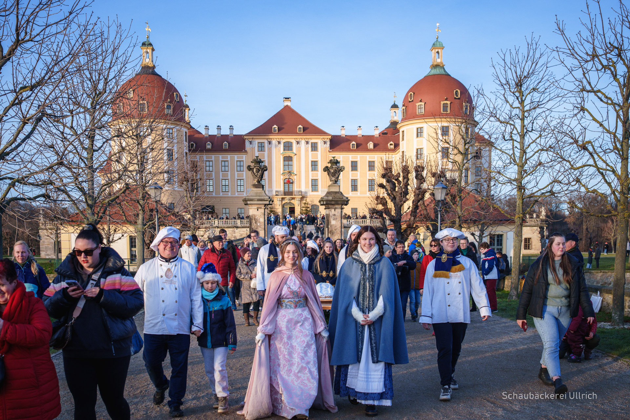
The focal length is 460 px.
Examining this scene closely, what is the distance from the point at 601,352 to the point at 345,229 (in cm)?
3210

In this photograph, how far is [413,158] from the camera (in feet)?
169

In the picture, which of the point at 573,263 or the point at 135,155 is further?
the point at 135,155

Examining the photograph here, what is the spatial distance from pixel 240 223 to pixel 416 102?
2530 cm

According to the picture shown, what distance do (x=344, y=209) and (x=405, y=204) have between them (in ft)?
44.2

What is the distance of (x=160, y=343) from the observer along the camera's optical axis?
4.85 meters

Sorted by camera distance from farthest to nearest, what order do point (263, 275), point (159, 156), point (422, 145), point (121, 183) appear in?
point (422, 145) → point (159, 156) → point (121, 183) → point (263, 275)

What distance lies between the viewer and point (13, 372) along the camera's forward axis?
10.2ft

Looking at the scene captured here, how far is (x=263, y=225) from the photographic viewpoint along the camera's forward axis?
2125 centimetres

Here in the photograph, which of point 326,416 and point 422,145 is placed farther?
point 422,145

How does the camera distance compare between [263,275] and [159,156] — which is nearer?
[263,275]

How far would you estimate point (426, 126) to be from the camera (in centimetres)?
5128

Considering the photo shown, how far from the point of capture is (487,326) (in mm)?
9570

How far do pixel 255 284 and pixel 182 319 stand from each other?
461cm

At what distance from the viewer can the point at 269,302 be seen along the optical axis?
190 inches

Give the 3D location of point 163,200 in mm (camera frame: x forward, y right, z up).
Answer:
(39688, -13174, 842)

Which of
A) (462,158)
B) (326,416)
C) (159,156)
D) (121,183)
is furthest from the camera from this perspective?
(462,158)

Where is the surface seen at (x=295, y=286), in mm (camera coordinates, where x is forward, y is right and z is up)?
(4895, -206, -826)

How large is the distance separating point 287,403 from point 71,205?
8.00 meters

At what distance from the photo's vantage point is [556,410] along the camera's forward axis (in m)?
4.83

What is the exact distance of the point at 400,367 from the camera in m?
6.64

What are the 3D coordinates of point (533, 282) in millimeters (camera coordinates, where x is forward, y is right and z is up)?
(5488, 2631, -866)

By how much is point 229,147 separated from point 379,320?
2393 inches
